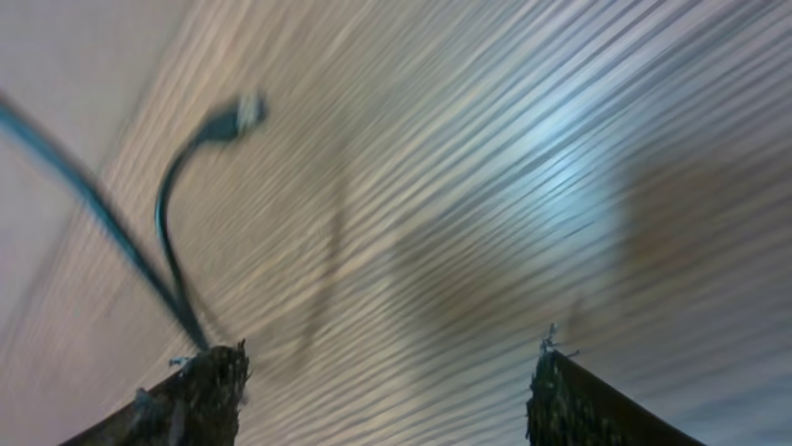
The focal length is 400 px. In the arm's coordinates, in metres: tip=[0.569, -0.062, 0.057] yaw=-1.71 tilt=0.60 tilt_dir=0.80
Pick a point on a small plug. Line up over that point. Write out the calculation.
Small plug: pixel (235, 119)
Where the gripper would land: (468, 305)
Gap right in the image ≈ -0.121 m
Gap up in the image ≈ 0.075 m
Image right, in the arm's axes = (cos(yaw), sin(yaw)) = (cos(-1.71), sin(-1.71)) = (-0.139, -0.990)
Image up, in the arm's axes = (-sin(yaw), cos(yaw)) = (0.990, -0.139)
Move = gap right × image right + gap up × image up = -0.121 × (-0.139, -0.990) + 0.075 × (0.990, -0.139) = (0.091, 0.109) m
Goal = tip + move = (0.569, -0.062) + (0.091, 0.109) = (0.660, 0.047) m
Distance to move = √(0.091² + 0.109²) = 0.142 m
Lined up already (within 0.02 m)? 0.142 ≥ 0.02, so no
